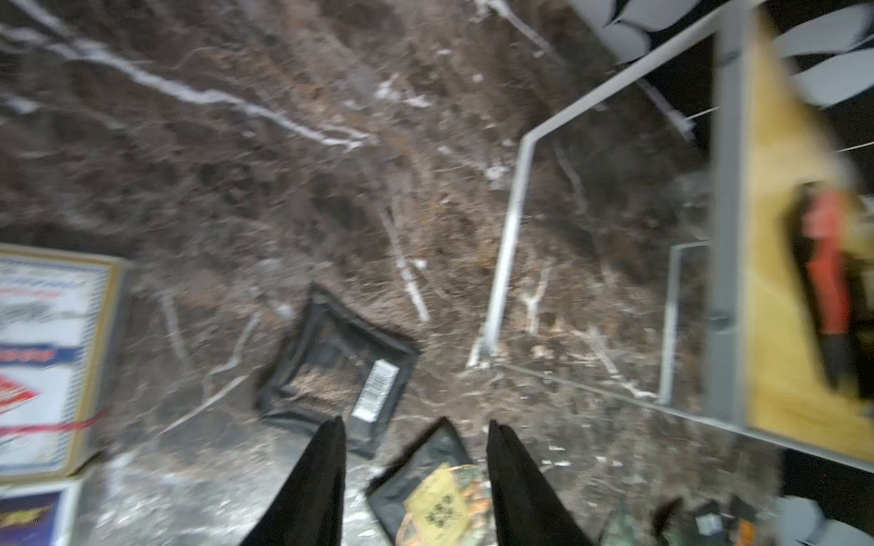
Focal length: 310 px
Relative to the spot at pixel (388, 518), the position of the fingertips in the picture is higher.
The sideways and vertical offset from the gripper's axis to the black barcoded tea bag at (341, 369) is 5.7cm left and 5.8cm down.
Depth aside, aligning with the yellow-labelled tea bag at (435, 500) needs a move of 0.5cm right and 15.5cm down.
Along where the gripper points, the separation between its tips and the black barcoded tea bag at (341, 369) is 8.7cm.
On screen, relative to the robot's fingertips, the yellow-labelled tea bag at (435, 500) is lower.
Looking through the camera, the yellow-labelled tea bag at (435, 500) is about 22.2cm away.
